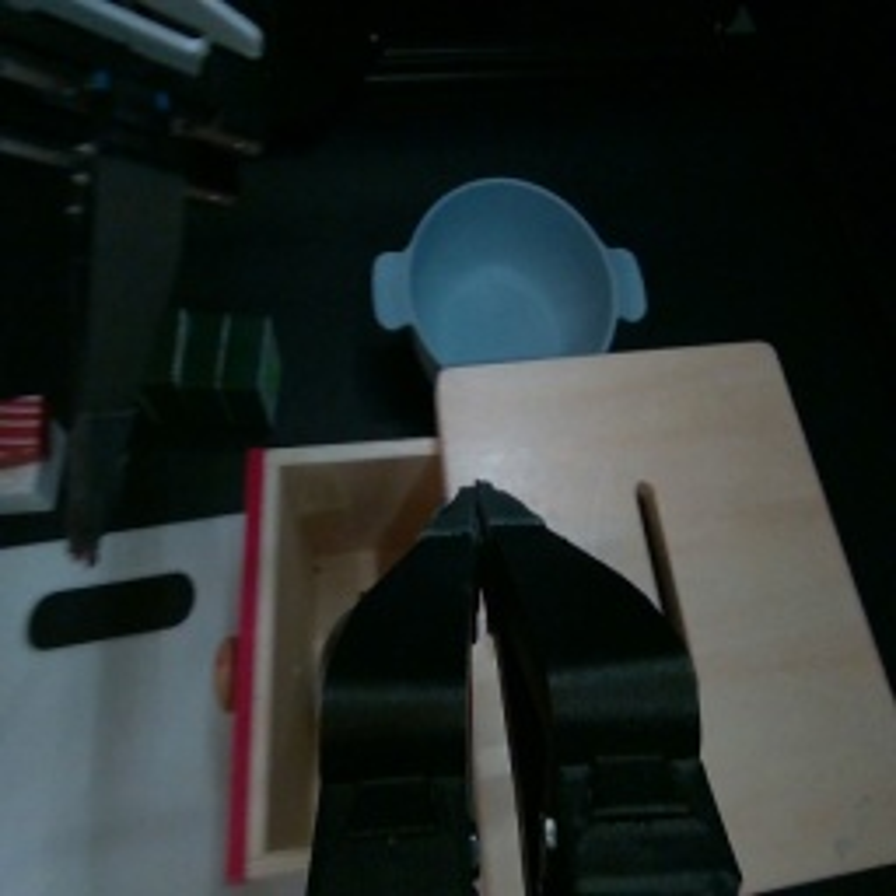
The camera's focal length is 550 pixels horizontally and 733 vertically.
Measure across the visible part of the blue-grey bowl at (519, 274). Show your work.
Actual span ~ 14.8 cm
Edges: (371, 279), (636, 261)
Span in the image = sqrt((636 - 371)**2 + (279 - 261)**2) = 266 px
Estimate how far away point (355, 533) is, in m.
0.258
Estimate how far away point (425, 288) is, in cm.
32.5
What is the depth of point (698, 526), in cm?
19.5
